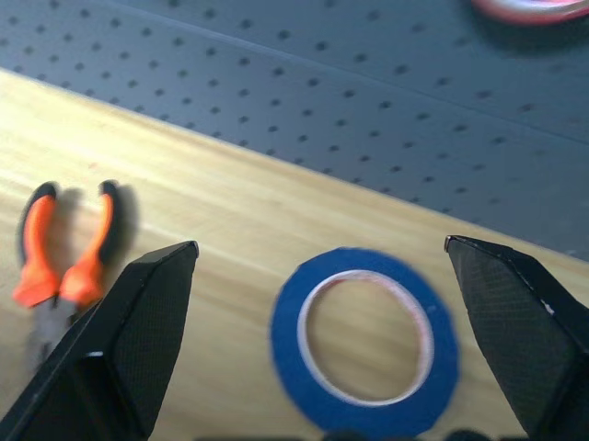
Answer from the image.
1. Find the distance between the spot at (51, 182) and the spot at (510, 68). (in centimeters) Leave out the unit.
29.3
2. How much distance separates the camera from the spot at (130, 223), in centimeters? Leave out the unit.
25.0
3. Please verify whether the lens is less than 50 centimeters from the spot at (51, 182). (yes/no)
Yes.
